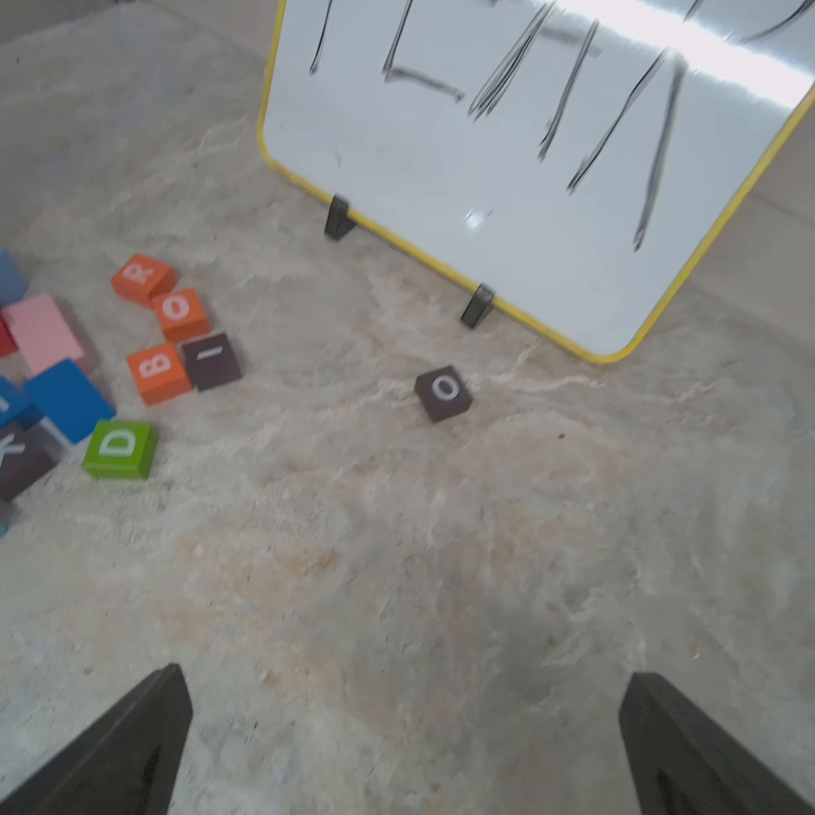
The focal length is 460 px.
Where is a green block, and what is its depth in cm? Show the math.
Location: (121, 448)
Edges: (117, 478), (122, 421)
Span in pixels = √((122 − 117)² + (478 − 421)²) = 57 px
Actual span ≈ 3.2 cm
Depth = focal length × actual span ÷ span in pixels = 460 × 3.2 ÷ 57 = 25.8 cm
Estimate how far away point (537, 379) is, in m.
0.360
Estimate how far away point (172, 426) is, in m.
0.299
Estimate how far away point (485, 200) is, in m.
0.338
